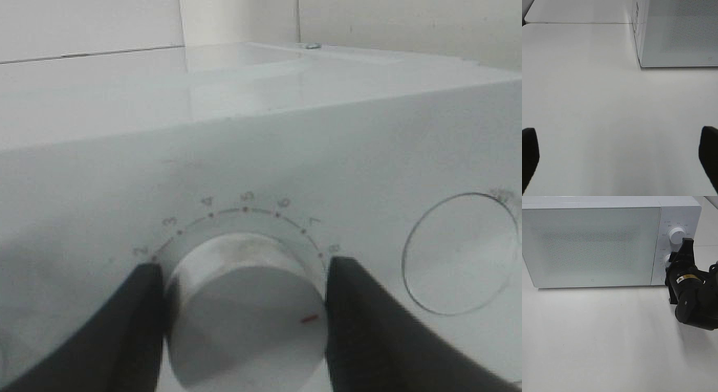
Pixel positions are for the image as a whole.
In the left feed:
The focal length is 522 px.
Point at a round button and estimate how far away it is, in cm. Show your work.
Pixel: (457, 263)
Opposite edges: (460, 194), (460, 315)
Size in pixels = 315 − 194 = 121 px
Real size ≈ 3.4 cm
Distance from the camera = focal length × real size / size in pixels = 522 × 3.4 / 121 = 14.7 cm
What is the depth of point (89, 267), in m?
0.119
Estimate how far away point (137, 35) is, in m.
0.731
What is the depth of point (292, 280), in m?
0.113
